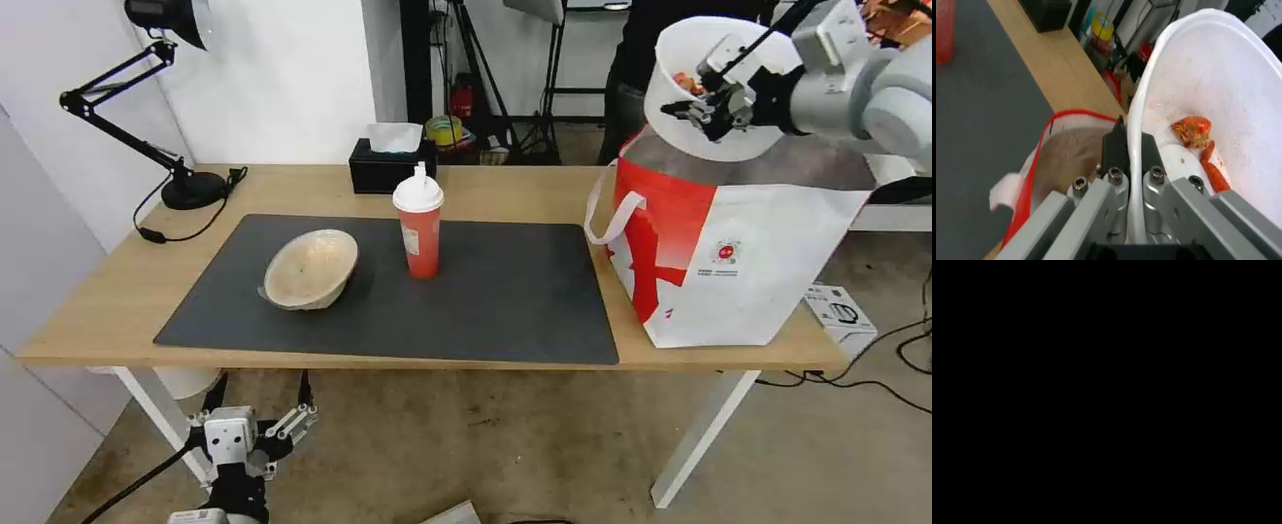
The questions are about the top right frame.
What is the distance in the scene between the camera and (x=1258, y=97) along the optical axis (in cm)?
19.1

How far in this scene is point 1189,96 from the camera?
0.21m

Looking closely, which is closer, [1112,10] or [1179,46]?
[1179,46]

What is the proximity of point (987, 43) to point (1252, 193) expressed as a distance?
2.052 ft

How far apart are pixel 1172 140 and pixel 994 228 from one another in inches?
14.06

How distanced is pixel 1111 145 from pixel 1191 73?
13.1 cm

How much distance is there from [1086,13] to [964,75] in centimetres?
65.9

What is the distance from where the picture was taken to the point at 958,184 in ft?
1.11

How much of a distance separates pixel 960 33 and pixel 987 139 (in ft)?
0.77

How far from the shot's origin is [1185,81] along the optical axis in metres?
0.20

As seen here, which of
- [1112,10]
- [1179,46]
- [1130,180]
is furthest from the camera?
[1112,10]

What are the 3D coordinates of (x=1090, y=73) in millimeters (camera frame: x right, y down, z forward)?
(-74, -173, 705)

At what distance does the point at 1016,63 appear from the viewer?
20.21 inches

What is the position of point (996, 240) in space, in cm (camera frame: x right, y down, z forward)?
(-22.0, 15.8, 34.0)

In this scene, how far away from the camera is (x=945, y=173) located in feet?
1.09

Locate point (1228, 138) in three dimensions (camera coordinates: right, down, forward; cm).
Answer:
(15.0, 0.7, 22.0)

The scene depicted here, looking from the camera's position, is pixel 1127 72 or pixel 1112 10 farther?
pixel 1127 72

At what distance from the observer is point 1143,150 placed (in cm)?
11.2

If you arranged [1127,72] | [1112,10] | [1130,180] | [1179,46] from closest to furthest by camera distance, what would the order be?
[1130,180] < [1179,46] < [1112,10] < [1127,72]

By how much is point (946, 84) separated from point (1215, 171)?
533 mm

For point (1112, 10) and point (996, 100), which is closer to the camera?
point (996, 100)

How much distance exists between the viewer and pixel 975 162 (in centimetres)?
36.6

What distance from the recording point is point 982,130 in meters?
0.40
